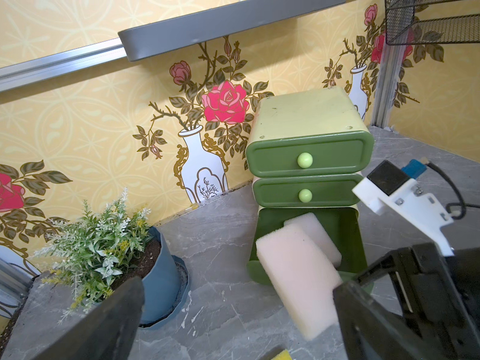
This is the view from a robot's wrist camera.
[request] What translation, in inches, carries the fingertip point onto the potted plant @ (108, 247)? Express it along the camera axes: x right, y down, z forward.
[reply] (-7.3, 1.8, 7.8)
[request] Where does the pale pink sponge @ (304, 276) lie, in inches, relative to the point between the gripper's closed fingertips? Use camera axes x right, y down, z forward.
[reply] (3.1, 2.3, 5.4)
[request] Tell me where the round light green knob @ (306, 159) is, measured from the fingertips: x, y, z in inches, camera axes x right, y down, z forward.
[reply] (4.1, -2.9, 8.3)
